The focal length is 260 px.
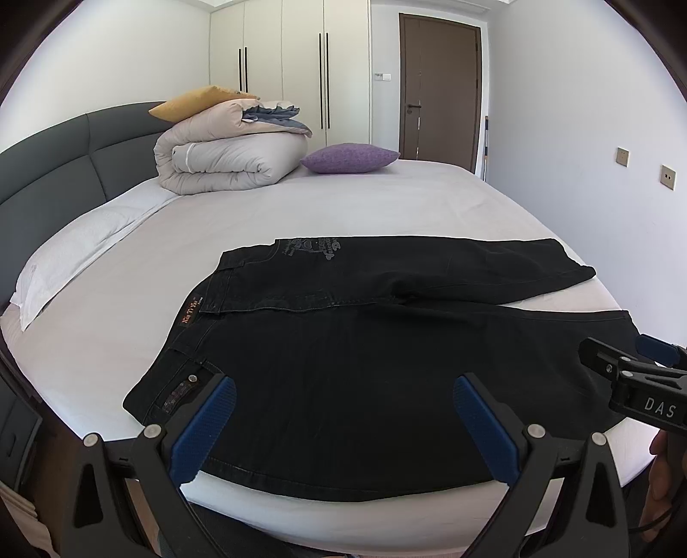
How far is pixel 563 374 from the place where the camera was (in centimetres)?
23.5

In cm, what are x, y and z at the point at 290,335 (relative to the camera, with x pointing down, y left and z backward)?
(4.8, 6.4, -31.5)

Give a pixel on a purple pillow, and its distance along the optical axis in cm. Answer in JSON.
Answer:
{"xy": [347, 157], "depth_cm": 100.2}

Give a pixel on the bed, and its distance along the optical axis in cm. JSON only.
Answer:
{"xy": [300, 206], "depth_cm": 71.7}

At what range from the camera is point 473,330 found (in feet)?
0.98

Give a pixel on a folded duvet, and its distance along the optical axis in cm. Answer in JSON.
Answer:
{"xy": [232, 159], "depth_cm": 88.2}

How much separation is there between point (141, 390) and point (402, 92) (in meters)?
3.03

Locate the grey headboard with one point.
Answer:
[52,172]

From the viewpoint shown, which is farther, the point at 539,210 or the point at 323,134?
the point at 323,134

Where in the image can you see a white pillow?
[73,253]

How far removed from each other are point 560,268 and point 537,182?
175.0 cm

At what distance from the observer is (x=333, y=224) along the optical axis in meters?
0.60

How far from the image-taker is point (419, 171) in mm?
1084

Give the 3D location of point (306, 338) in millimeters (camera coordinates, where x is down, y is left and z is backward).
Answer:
(50, 44, -309)

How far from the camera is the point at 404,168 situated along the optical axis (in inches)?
44.62

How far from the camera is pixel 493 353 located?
10.78 inches

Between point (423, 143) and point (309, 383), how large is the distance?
290.7 cm

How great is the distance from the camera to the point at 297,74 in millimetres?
1974

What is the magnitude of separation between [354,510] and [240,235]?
1.904ft

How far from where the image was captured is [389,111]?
2250 millimetres

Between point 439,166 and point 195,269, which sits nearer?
point 195,269

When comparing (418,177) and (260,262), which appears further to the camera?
(418,177)

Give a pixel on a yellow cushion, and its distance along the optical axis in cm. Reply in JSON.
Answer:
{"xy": [202, 100], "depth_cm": 75.4}
